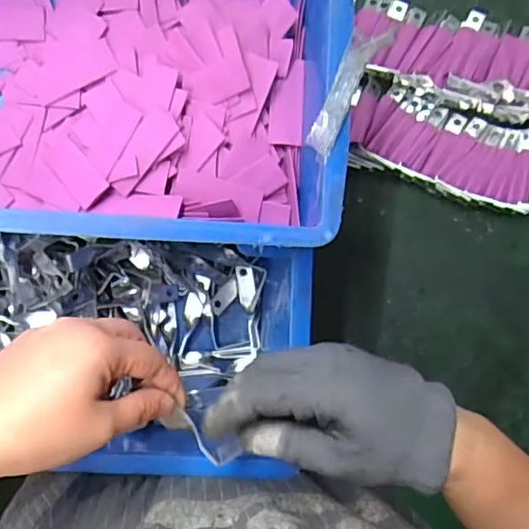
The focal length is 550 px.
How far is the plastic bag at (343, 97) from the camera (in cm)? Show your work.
Opposite edges: (391, 28), (320, 156)
Physical span ≈ 8.5 cm
Apparent span = √((391 - 320)² + (156 - 28)²) = 146 px
Distance = focal length × physical span / apparent span = 550 × 8.5 / 146 = 32.0 cm
